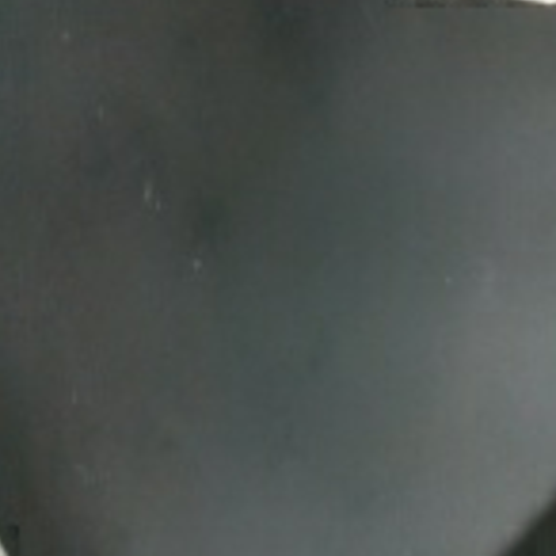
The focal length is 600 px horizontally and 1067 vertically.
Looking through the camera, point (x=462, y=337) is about 0.163 m away.
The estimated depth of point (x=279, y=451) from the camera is 0.168 m.
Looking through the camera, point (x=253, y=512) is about 0.171 m away.
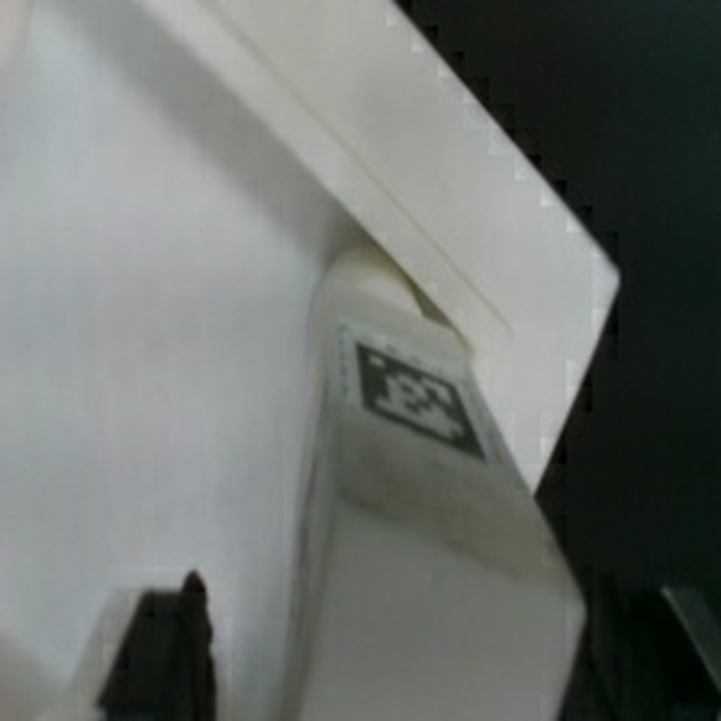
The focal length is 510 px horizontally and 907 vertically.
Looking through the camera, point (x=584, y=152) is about 0.151 m away.
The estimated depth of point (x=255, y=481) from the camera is 0.158 m.
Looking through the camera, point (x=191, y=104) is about 0.136 m away.
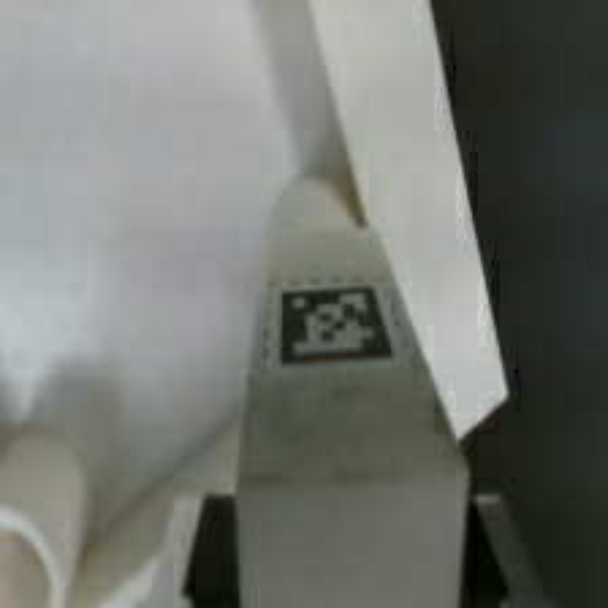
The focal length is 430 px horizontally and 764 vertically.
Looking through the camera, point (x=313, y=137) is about 0.143 m away.
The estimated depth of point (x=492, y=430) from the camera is 0.174 m.
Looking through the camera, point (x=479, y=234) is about 0.155 m away.
